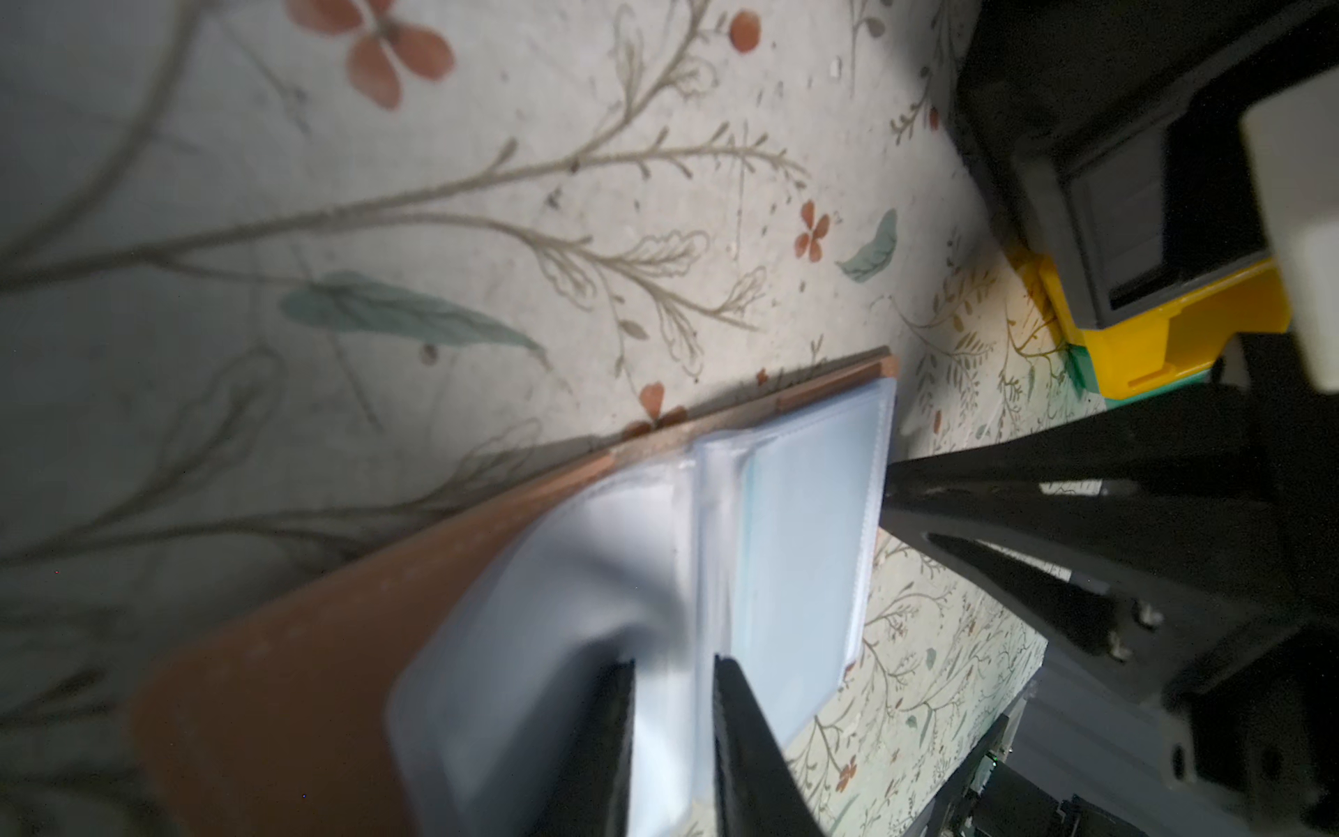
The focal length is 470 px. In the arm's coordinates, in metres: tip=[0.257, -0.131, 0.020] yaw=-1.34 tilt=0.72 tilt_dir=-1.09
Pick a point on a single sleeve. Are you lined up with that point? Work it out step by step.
Single sleeve: at (580, 566)
Where the gripper would land if it went straight down: (658, 673)
Offset right in the picture ≈ -0.015 m
Offset up in the picture ≈ 0.030 m
Picture right, in the arm's axes = (cos(yaw), sin(yaw)) = (cos(-1.34), sin(-1.34)) = (0.229, -0.973)
Picture up, in the arm's axes = (-sin(yaw), cos(yaw)) = (0.973, 0.229)
Move = offset right × picture right + offset up × picture up = -0.015 × (0.229, -0.973) + 0.030 × (0.973, 0.229) = (0.026, 0.021) m
Goal = tip + move = (0.257, -0.131) + (0.026, 0.021) = (0.283, -0.110) m
Length of the move = √(0.026² + 0.021²) = 0.033 m
Lined up (within 0.02 m)? 0.033 ≥ 0.02, so no
